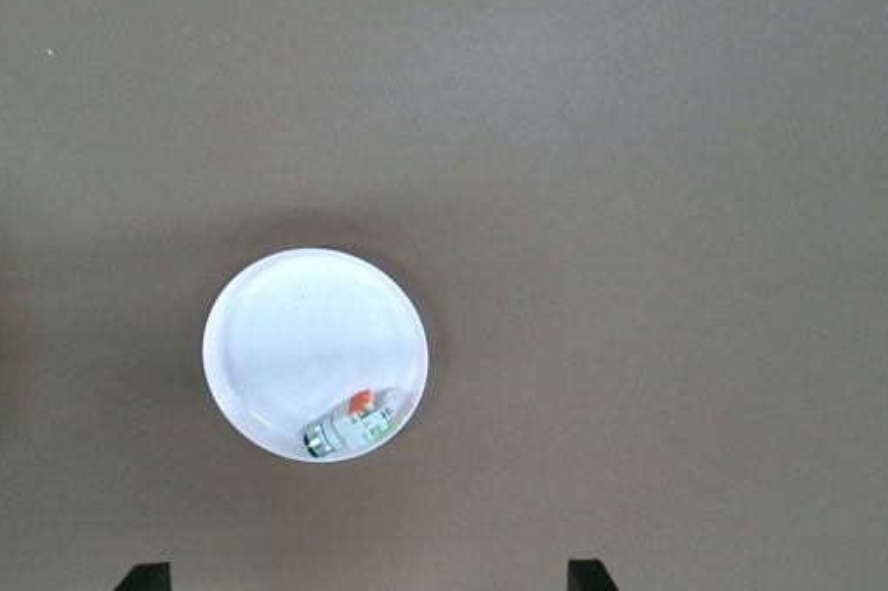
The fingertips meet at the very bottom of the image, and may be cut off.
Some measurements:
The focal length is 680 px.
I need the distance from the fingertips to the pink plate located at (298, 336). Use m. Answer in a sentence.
That's about 0.410m.
